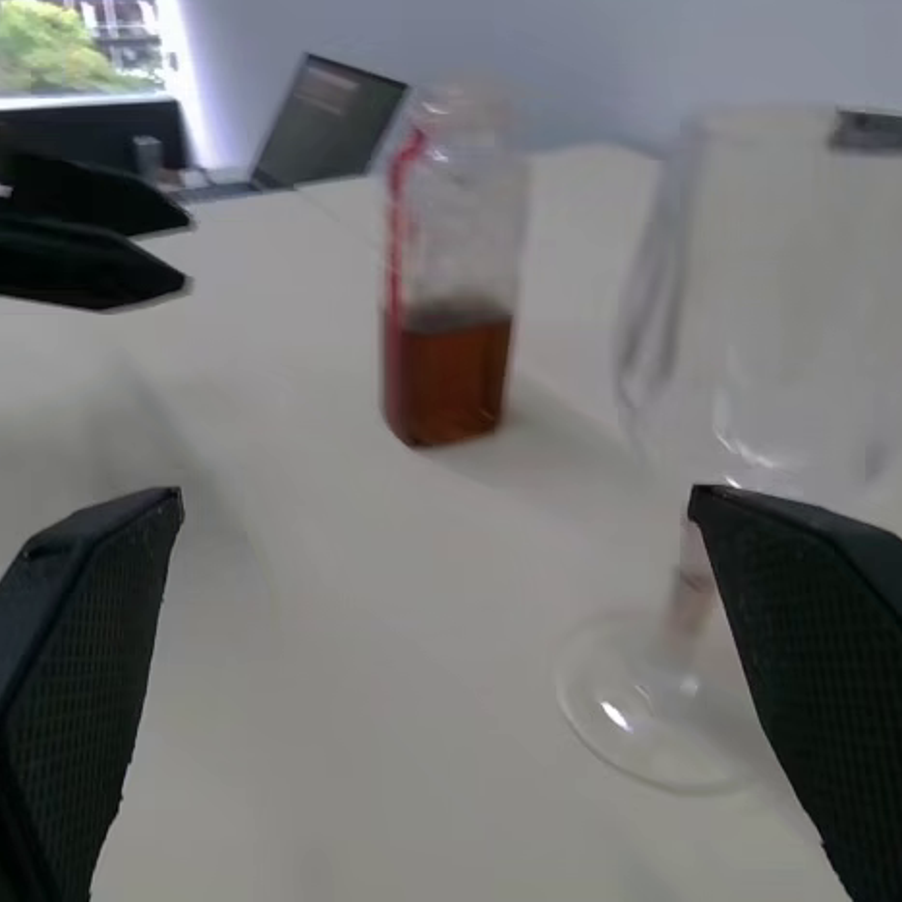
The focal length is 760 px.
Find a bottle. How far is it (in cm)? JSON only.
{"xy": [458, 186], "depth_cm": 31.4}
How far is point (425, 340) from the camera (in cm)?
34.2
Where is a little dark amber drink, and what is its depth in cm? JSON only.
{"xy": [445, 350], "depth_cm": 34.7}
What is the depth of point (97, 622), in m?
0.07
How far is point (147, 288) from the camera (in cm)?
27.4
